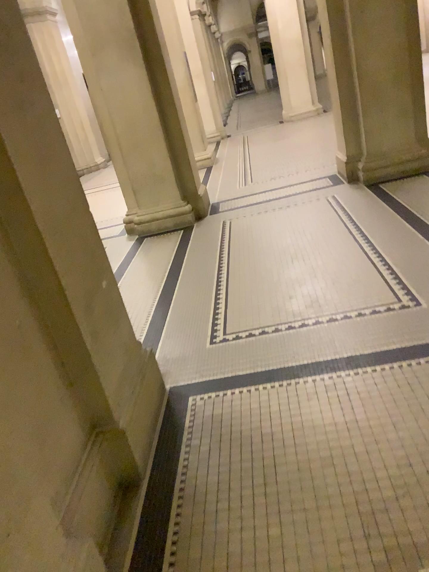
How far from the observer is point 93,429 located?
187cm

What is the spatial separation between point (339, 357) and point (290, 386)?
0.32 metres

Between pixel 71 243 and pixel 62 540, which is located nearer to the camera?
pixel 62 540

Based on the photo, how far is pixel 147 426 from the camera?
85.5 inches

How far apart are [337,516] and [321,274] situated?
6.48 ft

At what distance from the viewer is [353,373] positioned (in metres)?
2.25

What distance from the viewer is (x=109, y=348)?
2.03 metres

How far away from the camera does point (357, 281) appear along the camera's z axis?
3.10 meters

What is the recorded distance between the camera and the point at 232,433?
80.7 inches

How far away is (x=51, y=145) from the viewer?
71.1 inches

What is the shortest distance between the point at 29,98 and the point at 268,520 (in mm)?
1684

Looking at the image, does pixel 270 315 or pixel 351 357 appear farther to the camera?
pixel 270 315

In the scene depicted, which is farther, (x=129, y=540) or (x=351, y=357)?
(x=351, y=357)

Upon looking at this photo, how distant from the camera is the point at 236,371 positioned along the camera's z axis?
2494 mm

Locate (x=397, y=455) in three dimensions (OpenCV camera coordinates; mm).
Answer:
(673, 643, 1729)

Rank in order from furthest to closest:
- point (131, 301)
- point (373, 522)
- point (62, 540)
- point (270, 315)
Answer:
1. point (131, 301)
2. point (270, 315)
3. point (373, 522)
4. point (62, 540)

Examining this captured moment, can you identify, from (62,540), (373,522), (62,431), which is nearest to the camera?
(62,540)

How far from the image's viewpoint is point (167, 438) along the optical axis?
6.99 feet

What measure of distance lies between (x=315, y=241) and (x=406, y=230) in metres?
0.72

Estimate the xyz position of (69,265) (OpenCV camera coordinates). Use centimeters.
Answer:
(-54, -5, 178)

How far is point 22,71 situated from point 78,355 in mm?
1015

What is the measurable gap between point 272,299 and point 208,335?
0.53 m

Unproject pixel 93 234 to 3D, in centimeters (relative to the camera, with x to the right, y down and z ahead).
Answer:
(-53, -20, 208)
